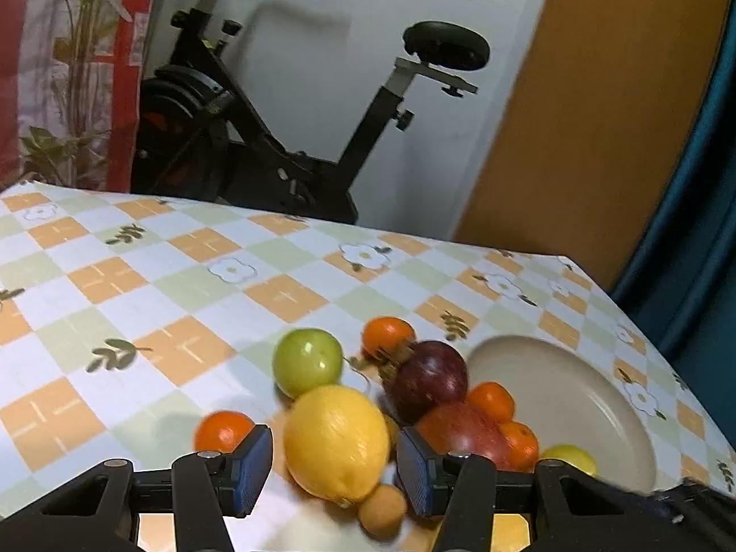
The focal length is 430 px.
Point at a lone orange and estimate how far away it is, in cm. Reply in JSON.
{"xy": [222, 430], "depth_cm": 20.9}
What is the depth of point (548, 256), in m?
0.662
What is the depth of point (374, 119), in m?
0.929
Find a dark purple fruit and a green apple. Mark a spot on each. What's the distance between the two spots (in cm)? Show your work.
Dark purple fruit: pixel (428, 379), depth ≈ 25.4 cm
Green apple: pixel (308, 360), depth ≈ 26.0 cm
Difference in the image plane ≈ 7.4 cm
Depth difference = 26.0 - 25.4 = 0.6 cm
Distance = √(difference in the image plane² + depth difference²) = √(7.4² + 0.6²) = 7.4 cm
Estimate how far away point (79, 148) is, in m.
0.817
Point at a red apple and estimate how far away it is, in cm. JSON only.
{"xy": [465, 434], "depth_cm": 20.8}
